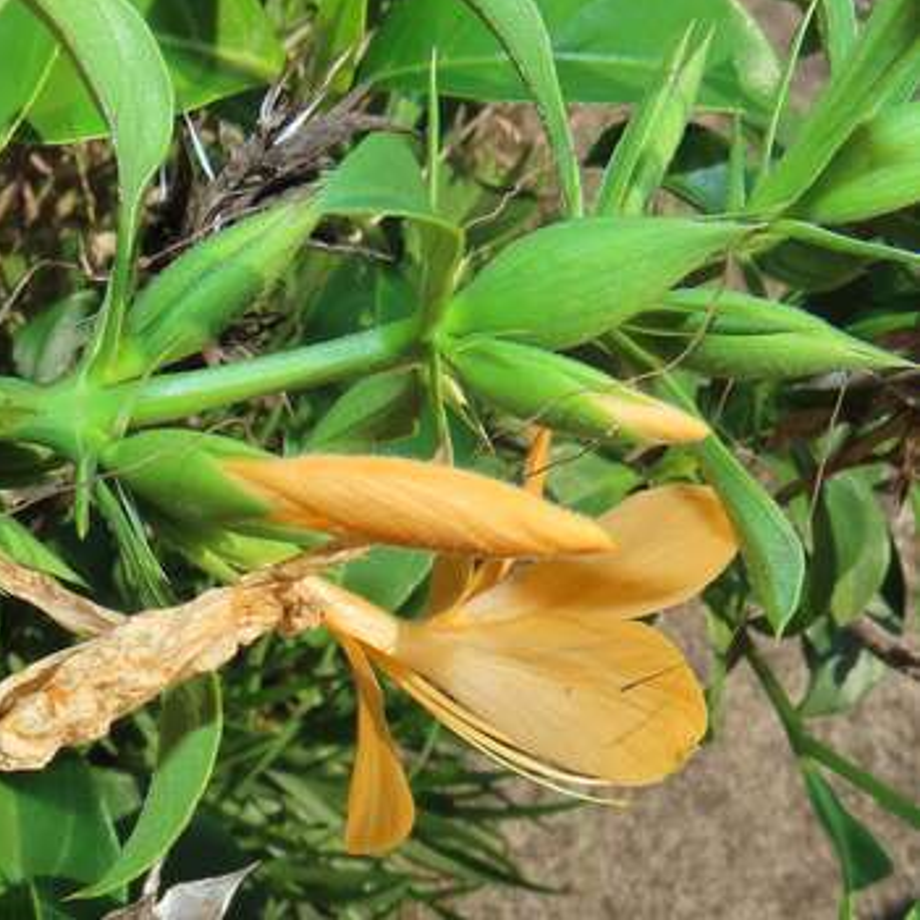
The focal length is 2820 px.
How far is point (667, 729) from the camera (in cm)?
24.4
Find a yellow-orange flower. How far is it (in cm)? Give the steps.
Location: (541, 656)
Endpoints: (357, 750), (735, 551)
Size in the image = sqrt((735 - 357)^2 + (750 - 551)^2) = 427 px
Real size ≈ 3.7 cm
Depth = focal length * real size / size in the image = 2820 * 3.7 / 427 = 24.4 cm
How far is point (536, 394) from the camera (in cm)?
22.4
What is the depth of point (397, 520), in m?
0.21
